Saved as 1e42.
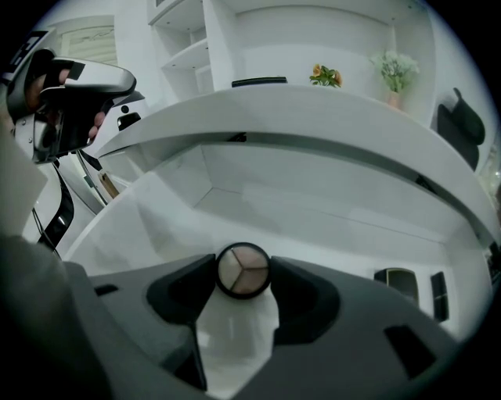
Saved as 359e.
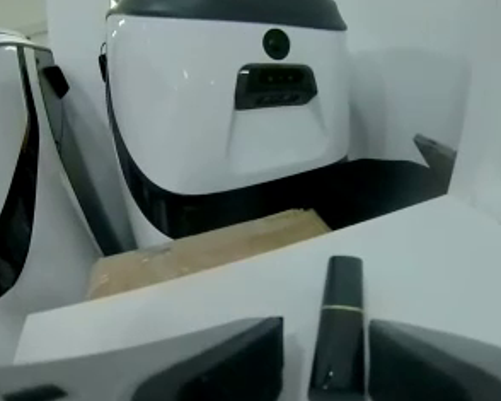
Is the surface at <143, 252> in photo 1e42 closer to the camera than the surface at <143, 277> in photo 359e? Yes.
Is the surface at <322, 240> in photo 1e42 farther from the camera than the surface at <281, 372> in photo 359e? Yes.
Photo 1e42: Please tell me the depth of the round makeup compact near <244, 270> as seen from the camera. 4 inches.
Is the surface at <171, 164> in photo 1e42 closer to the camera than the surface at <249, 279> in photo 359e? Yes.
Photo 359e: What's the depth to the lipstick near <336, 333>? 4 inches.
